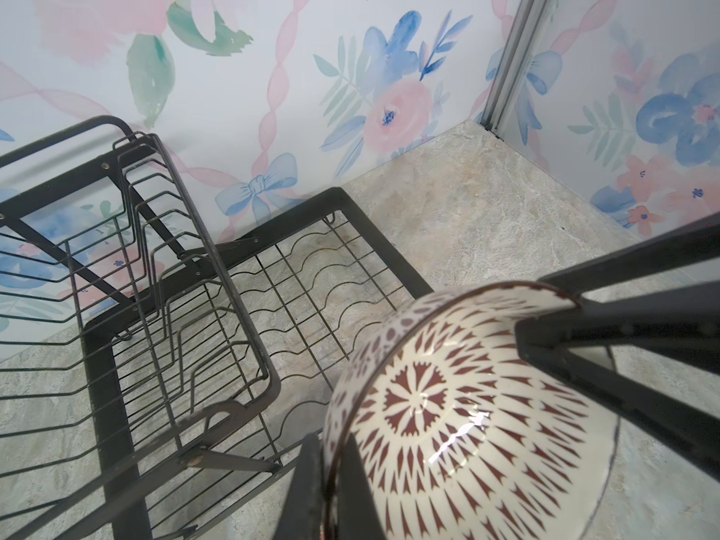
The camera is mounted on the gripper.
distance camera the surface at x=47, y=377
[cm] 38.9
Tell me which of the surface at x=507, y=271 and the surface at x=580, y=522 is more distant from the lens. surface at x=507, y=271
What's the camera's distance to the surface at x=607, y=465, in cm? 12.3
